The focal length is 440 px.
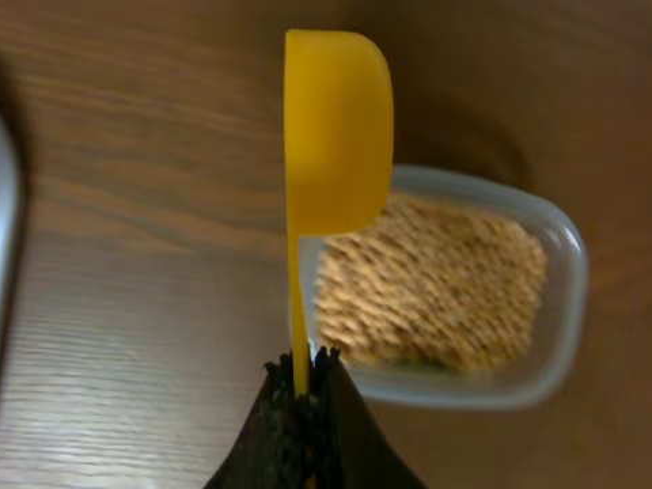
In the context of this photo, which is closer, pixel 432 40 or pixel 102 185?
pixel 102 185

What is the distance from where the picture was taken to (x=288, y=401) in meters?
0.080

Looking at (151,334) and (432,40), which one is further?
(432,40)

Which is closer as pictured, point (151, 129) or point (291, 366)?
point (291, 366)

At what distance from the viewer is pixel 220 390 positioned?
275 millimetres

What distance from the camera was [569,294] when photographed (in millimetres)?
253

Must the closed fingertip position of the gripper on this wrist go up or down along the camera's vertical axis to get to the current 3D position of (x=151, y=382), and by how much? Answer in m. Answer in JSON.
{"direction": "down", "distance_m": 0.050}

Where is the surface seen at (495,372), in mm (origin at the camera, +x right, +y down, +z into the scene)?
(98, 75, 263)

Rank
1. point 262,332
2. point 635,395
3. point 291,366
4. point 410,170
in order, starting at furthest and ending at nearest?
point 635,395 > point 262,332 > point 410,170 > point 291,366

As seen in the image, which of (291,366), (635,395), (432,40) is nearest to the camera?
(291,366)

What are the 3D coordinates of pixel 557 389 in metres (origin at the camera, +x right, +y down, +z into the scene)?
(0.174, 0.109, 0.344)

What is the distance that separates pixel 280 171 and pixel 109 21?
13.3 cm

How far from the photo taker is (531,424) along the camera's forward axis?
33.9 cm

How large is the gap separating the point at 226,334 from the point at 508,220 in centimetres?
18.2

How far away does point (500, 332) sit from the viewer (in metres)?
0.269

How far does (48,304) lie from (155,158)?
106 millimetres

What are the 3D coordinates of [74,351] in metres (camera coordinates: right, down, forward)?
(-0.149, 0.063, 0.250)

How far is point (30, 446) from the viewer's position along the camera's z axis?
24.6 centimetres

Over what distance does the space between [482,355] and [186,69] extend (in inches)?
9.65

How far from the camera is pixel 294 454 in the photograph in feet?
0.214

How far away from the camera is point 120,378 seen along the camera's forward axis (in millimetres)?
258

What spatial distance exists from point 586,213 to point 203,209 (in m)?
0.281

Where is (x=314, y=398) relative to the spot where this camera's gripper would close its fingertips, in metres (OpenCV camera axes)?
(0.005, -0.007, -0.015)

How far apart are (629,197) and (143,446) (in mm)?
391

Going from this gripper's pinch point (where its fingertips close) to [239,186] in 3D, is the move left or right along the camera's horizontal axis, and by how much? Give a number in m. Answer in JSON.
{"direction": "left", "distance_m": 0.047}

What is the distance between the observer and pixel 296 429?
0.233ft

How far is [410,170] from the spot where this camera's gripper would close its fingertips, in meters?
0.156
